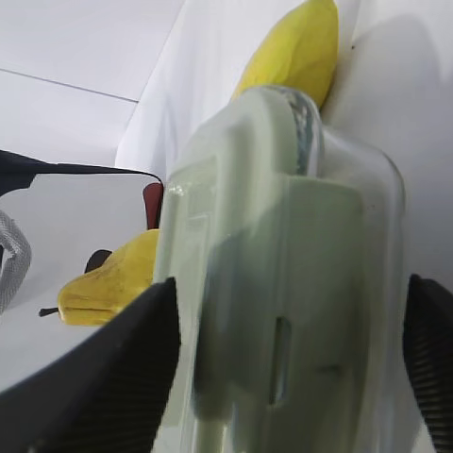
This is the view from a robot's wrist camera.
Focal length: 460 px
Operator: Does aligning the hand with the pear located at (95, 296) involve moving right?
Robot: no
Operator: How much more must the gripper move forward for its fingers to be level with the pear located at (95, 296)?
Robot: 13.9 cm
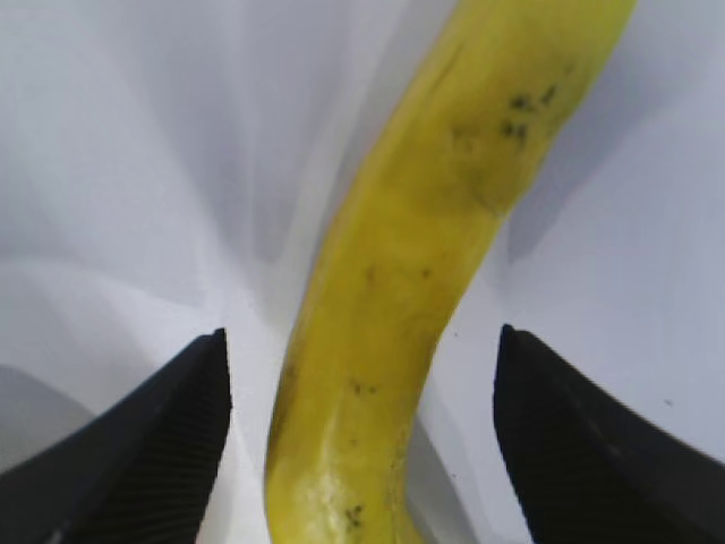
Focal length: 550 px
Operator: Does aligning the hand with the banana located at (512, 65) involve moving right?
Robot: yes
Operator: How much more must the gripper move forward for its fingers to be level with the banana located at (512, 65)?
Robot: 0.7 cm
